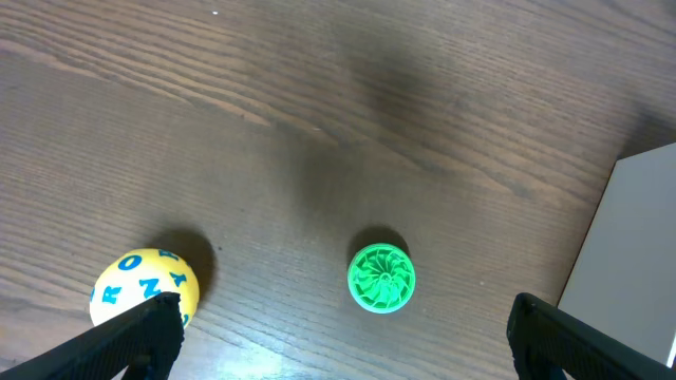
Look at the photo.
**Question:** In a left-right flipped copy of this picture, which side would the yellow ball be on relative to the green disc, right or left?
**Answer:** right

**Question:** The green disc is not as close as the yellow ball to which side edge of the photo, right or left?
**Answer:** left

